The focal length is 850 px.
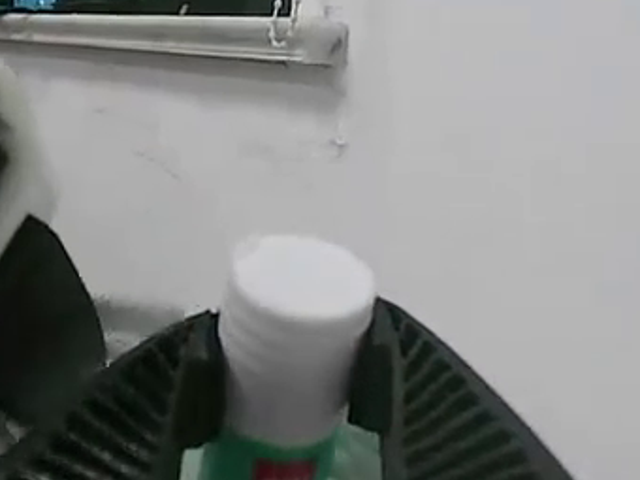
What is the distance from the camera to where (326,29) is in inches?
22.18

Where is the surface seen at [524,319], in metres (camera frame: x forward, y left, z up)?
(0.485, -0.116, -0.044)

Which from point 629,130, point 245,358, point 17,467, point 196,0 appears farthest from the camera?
point 196,0

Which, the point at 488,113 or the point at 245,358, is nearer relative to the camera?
the point at 245,358

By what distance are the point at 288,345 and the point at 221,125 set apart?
56.5 centimetres

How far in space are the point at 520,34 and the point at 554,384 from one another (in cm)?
19.5

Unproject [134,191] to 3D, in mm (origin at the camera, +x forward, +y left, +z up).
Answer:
(771, 168, 45)

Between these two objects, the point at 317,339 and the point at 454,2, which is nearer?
the point at 317,339

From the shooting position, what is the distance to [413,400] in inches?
4.22

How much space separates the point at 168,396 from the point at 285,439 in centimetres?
2.6

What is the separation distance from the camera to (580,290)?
0.457 metres

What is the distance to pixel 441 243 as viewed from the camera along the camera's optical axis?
20.51 inches

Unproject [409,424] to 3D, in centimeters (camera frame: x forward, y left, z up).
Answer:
(10.3, -1.1, -2.2)

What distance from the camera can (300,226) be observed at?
0.615 meters

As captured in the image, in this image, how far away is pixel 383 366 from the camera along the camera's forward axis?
0.117m

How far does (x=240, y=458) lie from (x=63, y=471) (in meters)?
0.040

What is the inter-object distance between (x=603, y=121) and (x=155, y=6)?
1.543 ft

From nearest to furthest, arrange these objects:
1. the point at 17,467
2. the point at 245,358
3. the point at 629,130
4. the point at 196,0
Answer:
the point at 17,467
the point at 245,358
the point at 629,130
the point at 196,0

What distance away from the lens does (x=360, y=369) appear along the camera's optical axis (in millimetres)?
125

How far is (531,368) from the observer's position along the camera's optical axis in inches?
19.11

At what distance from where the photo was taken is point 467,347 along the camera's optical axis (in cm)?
51.9

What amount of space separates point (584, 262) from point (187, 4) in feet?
1.447

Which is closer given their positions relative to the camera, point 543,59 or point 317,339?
point 317,339
